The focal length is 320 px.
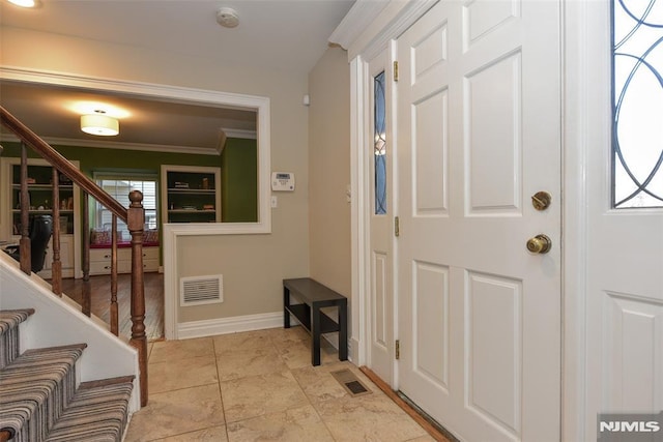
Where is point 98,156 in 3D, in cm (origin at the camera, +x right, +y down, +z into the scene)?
(-416, -115, 576)

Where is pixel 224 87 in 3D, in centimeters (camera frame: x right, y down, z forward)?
(-96, -119, 288)

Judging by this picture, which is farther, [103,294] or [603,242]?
[103,294]

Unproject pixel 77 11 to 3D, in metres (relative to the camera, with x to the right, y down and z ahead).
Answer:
(-1.71, -1.41, 2.17)

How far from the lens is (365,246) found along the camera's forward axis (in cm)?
214

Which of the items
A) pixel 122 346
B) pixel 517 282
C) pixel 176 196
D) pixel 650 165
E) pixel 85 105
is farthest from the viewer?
pixel 176 196

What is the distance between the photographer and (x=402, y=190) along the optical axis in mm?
1761

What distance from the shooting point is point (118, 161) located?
5871mm

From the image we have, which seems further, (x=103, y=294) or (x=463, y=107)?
(x=103, y=294)

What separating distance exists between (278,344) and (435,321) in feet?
4.90

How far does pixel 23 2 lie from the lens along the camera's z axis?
205 centimetres

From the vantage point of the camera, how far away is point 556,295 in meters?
1.03

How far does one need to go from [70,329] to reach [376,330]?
1.66 m

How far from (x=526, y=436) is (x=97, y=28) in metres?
3.46

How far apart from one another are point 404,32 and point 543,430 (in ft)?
6.05

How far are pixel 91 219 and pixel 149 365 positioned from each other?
18.7ft

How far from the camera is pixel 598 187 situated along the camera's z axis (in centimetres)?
94

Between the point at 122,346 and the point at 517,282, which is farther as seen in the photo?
the point at 122,346

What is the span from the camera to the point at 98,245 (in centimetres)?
615

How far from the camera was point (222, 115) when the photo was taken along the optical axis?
4172mm

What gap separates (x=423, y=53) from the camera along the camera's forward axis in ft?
5.20

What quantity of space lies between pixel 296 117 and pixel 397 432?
2.62 meters

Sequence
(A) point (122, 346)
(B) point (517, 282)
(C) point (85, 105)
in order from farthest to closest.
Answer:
(C) point (85, 105) > (A) point (122, 346) > (B) point (517, 282)
